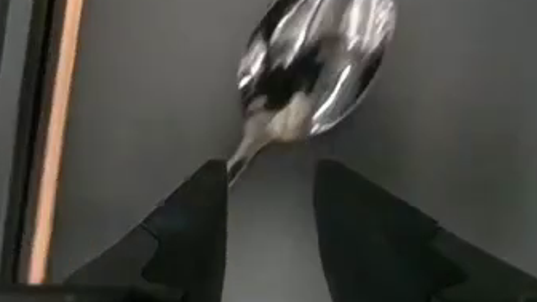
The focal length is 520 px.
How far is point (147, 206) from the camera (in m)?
0.159
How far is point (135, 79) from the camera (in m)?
0.159
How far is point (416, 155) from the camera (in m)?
0.145
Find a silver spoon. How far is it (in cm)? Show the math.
Location: (323, 31)
Edges: (248, 46), (358, 101)
Span in pixels = √((358 − 248)² + (101 − 46)²) = 123 px
Actual span ≈ 3.3 cm
Distance = focal length × actual span / span in pixels = 520 × 3.3 / 123 = 14.0 cm
